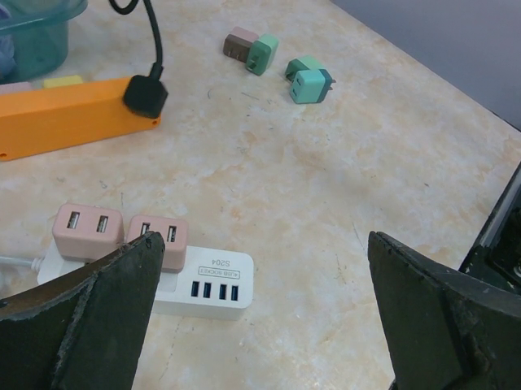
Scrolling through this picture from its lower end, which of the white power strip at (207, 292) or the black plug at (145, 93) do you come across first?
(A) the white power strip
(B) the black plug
A
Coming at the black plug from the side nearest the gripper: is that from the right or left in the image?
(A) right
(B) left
A
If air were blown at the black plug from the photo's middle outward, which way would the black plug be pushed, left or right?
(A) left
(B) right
A
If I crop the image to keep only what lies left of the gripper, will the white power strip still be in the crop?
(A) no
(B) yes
B
